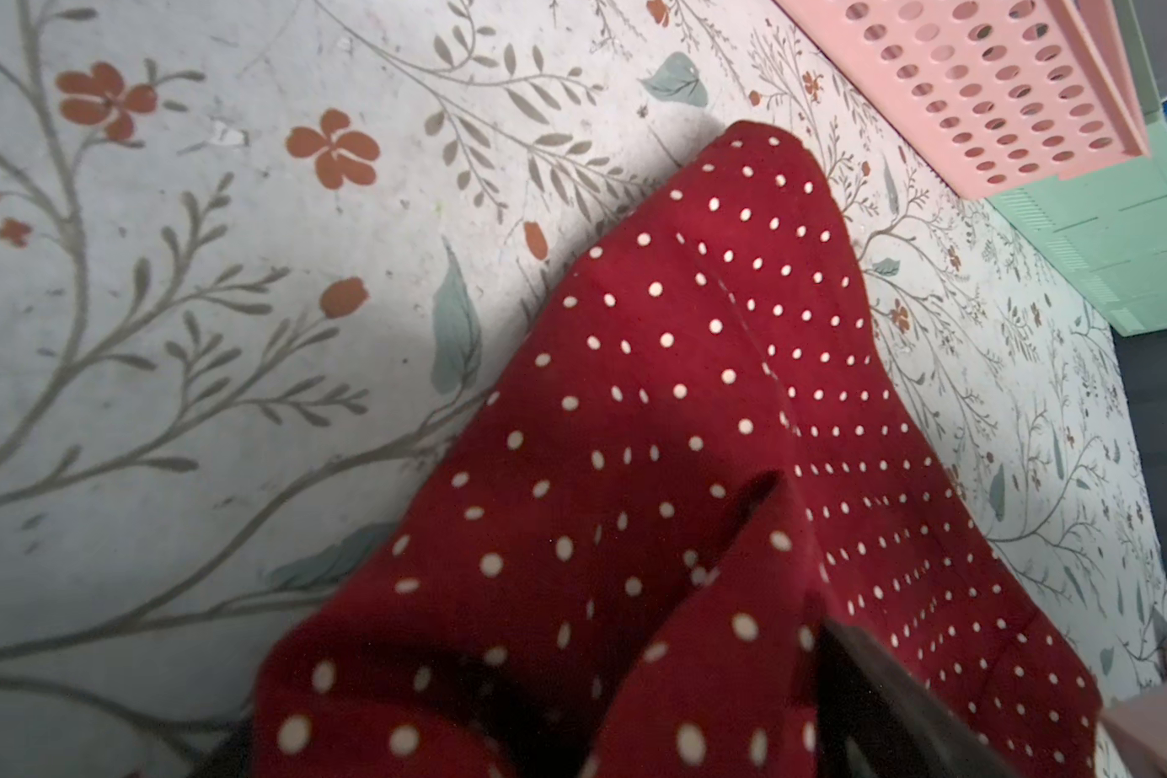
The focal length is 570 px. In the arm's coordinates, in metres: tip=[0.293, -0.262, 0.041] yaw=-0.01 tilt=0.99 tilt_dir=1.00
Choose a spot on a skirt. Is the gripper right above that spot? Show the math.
Skirt: pixel (658, 443)
Where the gripper would land: (562, 649)
Gap right in the picture ≈ 0.030 m
Gap up in the picture ≈ 0.036 m
Picture right, in the arm's axes = (cos(yaw), sin(yaw)) = (cos(-0.01), sin(-0.01)) = (1.000, -0.010)
Picture up, in the arm's axes = (-sin(yaw), cos(yaw)) = (0.010, 1.000)
Move = gap right · picture right + gap up · picture up = 0.030 · (1.000, -0.010) + 0.036 · (0.010, 1.000) = (0.030, 0.036) m
New position = tip + move = (0.293, -0.262) + (0.030, 0.036) = (0.323, -0.226) m
Length of the move = √(0.030² + 0.036²) = 0.047 m
Lined up (within 0.02 m)? 0.047 ≥ 0.02, so no
